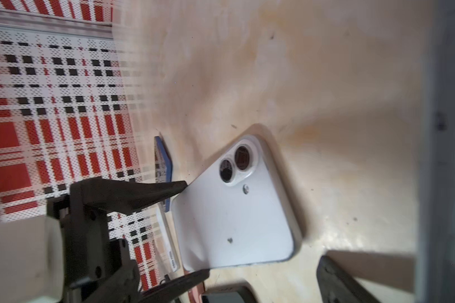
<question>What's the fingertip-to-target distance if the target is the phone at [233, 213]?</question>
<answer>4 centimeters</answer>
